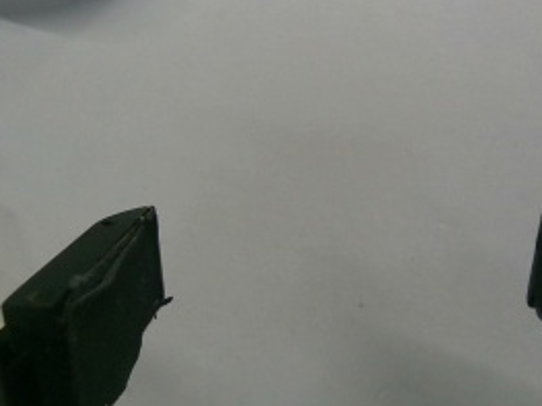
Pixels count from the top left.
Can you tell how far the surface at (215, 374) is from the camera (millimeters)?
136mm
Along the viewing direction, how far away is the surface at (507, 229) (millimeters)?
154mm
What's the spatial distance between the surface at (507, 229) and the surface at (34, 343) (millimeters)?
148mm
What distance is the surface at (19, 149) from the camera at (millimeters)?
190mm
